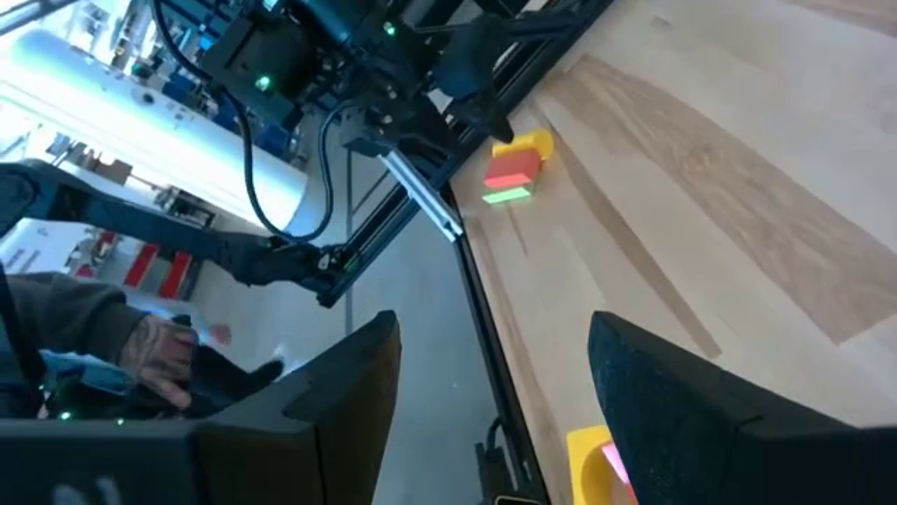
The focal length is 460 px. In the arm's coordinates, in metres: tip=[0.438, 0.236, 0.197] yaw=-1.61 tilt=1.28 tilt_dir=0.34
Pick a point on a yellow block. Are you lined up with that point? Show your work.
Yellow block: pixel (537, 140)
Going straight down, the gripper lands at: (821, 485)
Gap right in the picture ≈ -0.081 m
Gap up in the picture ≈ 0.321 m
Picture right, in the arm's axes = (cos(yaw), sin(yaw)) = (cos(-1.61), sin(-1.61)) = (-0.039, -0.999)
Picture up, in the arm's axes = (-sin(yaw), cos(yaw)) = (0.999, -0.039)
Move = gap right × picture right + gap up × picture up = -0.081 × (-0.039, -0.999) + 0.321 × (0.999, -0.039) = (0.324, 0.068) m
Goal = tip + move = (0.438, 0.236) + (0.324, 0.068) = (0.762, 0.304) m
Length of the move = √(0.324² + 0.068²) = 0.331 m
Lined up (within 0.02 m)? 0.331 ≥ 0.02, so no
